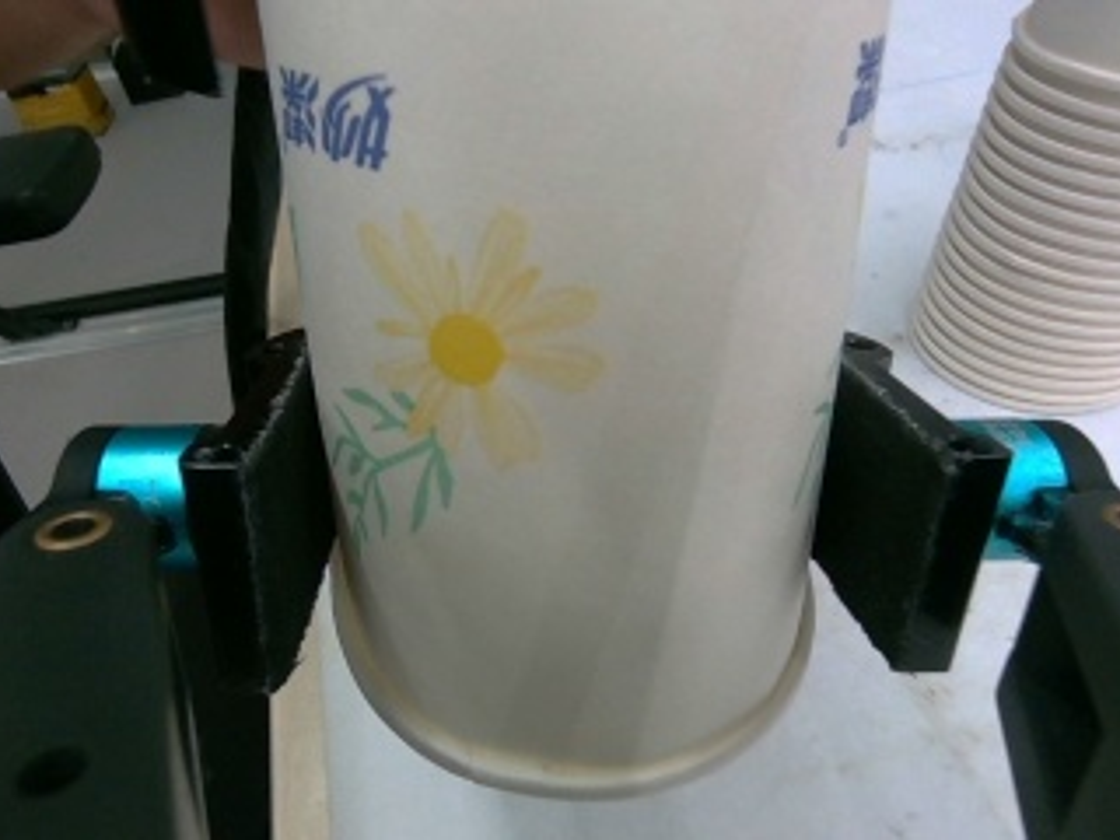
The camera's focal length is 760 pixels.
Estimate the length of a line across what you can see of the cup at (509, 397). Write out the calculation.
Physical span ≈ 5.6 cm
Edge pixels: (316, 397), (834, 397)
Span in pixels = 834 − 316 = 518 px
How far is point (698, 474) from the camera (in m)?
0.074
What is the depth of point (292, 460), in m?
0.087
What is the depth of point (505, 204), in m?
0.064
